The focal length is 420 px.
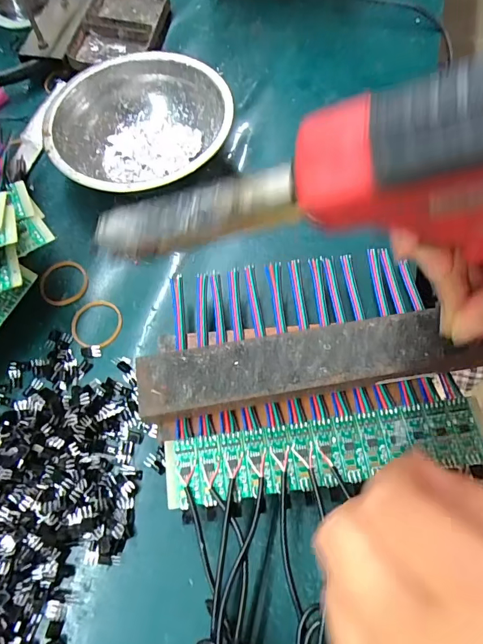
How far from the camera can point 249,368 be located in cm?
21.3

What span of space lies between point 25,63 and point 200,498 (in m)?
0.369

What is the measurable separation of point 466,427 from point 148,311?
0.192 m

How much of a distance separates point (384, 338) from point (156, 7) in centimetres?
37.7

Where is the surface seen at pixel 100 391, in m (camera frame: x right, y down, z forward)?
(-0.082, 0.040, 0.243)

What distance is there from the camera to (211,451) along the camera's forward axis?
21.6cm

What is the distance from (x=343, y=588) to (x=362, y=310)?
0.440ft

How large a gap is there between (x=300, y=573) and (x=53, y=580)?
122 millimetres

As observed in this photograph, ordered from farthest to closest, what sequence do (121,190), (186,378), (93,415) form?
(121,190)
(93,415)
(186,378)

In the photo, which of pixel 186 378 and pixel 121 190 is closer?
pixel 186 378

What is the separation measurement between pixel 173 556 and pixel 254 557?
1.61 inches

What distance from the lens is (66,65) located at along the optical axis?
1.145 ft

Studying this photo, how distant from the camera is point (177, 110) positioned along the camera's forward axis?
0.332m

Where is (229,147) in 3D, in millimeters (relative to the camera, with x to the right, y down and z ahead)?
(-9, -135, 325)

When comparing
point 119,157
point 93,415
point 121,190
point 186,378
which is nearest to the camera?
point 186,378

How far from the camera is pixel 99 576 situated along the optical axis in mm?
210

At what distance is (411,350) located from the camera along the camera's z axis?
0.702ft

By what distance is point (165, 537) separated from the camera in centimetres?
21.6

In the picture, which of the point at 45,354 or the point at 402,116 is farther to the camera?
the point at 45,354

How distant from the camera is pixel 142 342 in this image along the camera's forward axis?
0.260 metres

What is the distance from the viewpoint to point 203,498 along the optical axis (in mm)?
206

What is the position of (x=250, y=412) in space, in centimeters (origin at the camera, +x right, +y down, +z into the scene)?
(0.5, 4.8, 22.2)

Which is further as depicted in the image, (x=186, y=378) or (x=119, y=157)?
(x=119, y=157)
